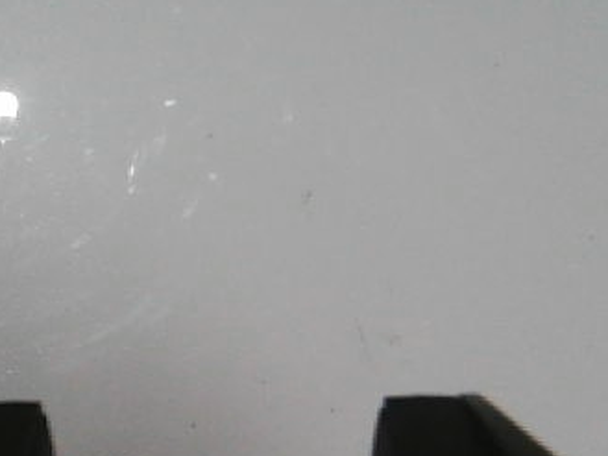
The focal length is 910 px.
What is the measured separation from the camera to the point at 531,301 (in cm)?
34.5

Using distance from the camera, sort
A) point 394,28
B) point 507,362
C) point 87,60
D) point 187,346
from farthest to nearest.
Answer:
1. point 394,28
2. point 87,60
3. point 507,362
4. point 187,346

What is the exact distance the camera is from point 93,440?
0.291 metres

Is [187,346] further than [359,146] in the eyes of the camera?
No

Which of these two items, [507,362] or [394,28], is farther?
[394,28]

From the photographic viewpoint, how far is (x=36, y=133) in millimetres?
335

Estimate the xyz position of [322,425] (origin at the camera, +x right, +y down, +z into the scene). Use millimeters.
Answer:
(6, 66, 309)

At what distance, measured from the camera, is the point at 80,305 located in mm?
310

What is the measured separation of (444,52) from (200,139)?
113 millimetres

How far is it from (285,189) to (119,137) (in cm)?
6.6

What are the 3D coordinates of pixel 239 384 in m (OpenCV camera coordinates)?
(-0.022, 0.053, 0.309)

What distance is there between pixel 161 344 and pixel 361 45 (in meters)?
0.155

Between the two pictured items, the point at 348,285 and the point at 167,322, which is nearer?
the point at 167,322

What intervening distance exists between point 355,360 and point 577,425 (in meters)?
0.078

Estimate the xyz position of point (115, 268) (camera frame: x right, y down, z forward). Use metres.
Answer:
(-0.067, 0.015, 0.318)

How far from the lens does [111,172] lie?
33.4 centimetres

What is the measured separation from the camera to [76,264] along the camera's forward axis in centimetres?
31.6

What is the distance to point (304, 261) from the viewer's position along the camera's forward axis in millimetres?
334

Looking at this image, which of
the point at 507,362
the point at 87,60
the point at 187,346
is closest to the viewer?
the point at 187,346

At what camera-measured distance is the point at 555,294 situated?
34.9 centimetres

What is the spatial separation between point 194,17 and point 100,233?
106mm

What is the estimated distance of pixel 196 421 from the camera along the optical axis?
301mm

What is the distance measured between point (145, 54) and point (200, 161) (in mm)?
53
